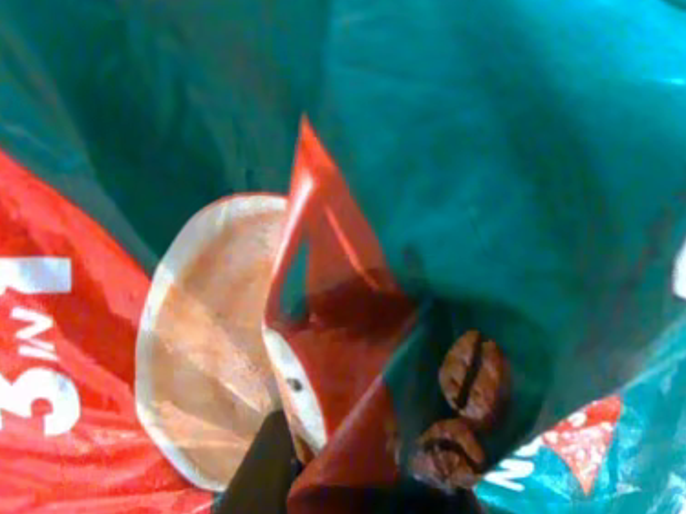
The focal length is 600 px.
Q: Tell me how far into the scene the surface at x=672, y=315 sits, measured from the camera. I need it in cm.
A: Estimated at 14.3 cm.
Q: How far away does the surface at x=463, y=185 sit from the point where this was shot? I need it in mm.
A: 139 mm.
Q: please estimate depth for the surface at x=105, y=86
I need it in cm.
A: Approximately 14.4 cm.
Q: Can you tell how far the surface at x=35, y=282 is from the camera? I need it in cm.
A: I'd estimate 15.3 cm.
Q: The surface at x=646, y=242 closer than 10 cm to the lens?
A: No
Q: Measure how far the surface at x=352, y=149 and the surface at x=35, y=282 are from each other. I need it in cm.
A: It comes to 8.8 cm.
